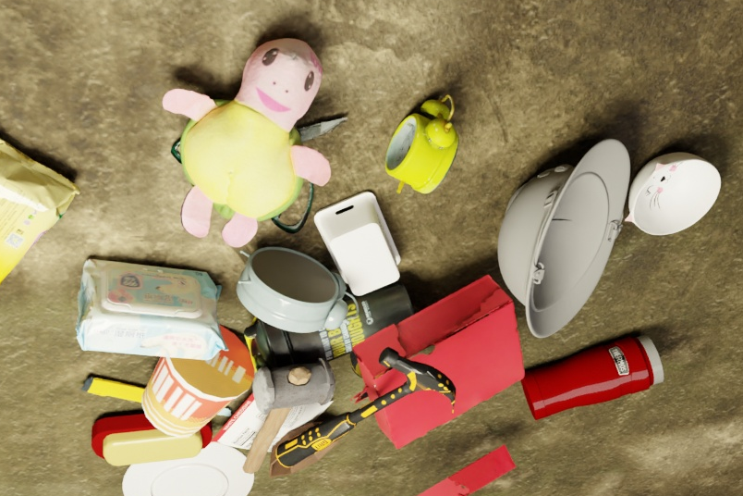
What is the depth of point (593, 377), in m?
1.269
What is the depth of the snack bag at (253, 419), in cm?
126.6
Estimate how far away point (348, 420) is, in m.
1.043
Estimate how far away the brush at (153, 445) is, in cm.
123.9
